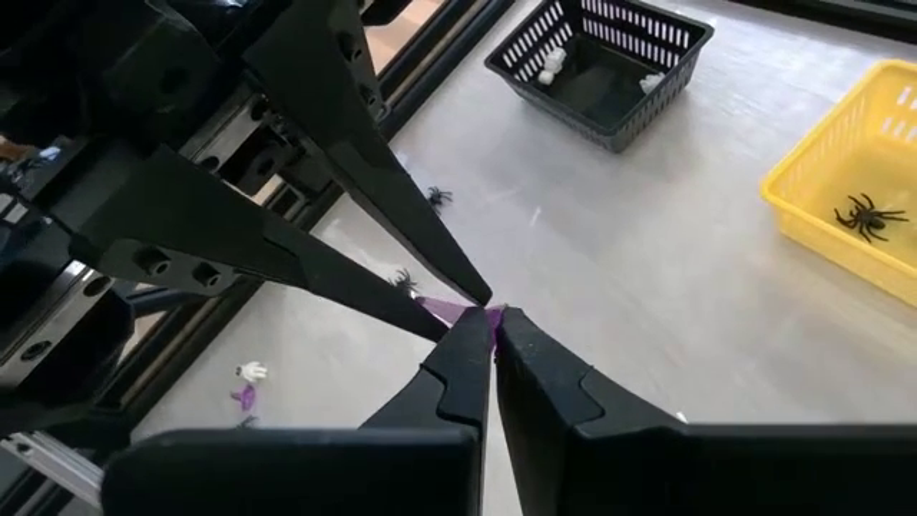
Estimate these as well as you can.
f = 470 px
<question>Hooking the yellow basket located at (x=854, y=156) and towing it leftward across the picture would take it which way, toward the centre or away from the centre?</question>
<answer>Toward the centre</answer>
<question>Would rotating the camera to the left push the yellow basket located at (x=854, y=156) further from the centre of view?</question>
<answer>Yes</answer>
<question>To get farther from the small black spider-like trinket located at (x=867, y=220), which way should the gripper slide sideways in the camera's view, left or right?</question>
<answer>Left</answer>
